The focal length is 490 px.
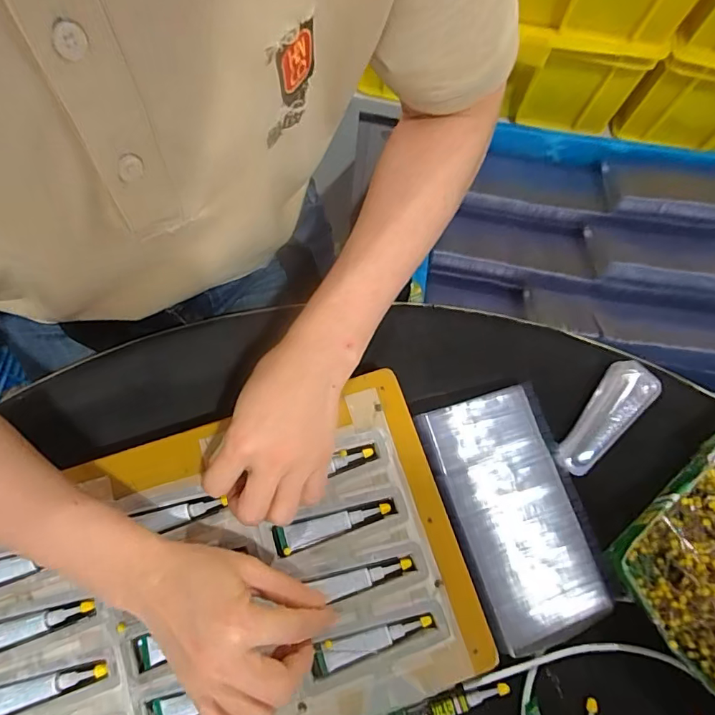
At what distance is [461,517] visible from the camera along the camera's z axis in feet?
1.213

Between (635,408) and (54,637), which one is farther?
(635,408)

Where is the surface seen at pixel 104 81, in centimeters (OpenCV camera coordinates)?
(-9.4, -10.2, 18.5)

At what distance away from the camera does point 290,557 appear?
1.122 feet

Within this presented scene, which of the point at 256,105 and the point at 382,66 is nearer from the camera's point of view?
the point at 256,105

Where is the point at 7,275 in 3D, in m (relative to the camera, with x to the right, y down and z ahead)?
(-0.226, -0.052, 0.310)

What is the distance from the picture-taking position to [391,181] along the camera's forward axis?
342mm

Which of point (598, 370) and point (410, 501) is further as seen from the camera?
point (598, 370)

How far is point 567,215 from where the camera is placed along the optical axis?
684mm

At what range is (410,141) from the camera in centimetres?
34.0

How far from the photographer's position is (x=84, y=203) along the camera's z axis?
0.223 m

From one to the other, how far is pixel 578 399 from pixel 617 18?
45.0 cm

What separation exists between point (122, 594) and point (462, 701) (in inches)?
9.85

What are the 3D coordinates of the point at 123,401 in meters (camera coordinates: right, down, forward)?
(-0.206, 0.040, 0.417)

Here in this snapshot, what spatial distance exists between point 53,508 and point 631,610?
42.5cm

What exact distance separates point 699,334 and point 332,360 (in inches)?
19.93

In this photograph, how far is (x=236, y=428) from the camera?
0.303m

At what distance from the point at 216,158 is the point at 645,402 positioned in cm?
36.0

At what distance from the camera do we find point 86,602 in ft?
1.076

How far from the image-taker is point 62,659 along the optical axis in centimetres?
31.5

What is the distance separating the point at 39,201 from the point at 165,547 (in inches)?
8.03

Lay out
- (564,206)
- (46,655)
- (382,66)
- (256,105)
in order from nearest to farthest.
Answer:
(256,105) < (382,66) < (46,655) < (564,206)

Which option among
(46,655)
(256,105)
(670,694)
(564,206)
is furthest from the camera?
(564,206)
